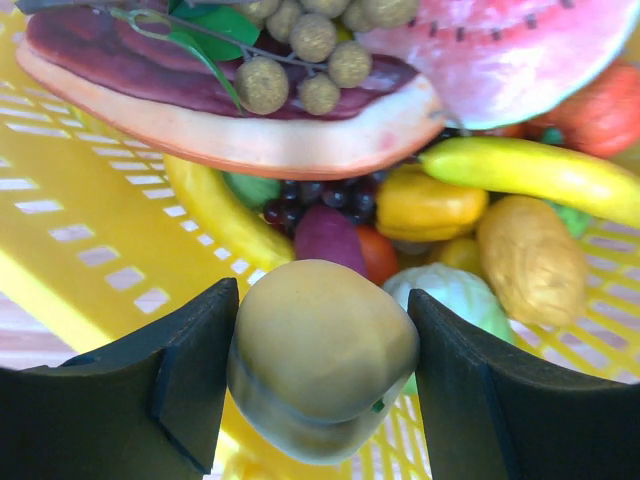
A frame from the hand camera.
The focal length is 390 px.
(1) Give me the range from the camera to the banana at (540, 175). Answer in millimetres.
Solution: Around 246 millimetres.
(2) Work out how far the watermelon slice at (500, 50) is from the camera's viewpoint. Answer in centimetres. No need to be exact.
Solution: About 22 centimetres.
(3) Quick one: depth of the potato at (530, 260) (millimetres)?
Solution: Somewhere near 239 millimetres.
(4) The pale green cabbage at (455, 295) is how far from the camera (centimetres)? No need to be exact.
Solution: 24 centimetres from the camera.
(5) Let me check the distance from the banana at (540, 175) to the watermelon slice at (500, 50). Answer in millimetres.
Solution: Best guess: 81 millimetres.
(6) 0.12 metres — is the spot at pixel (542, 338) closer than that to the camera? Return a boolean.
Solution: false
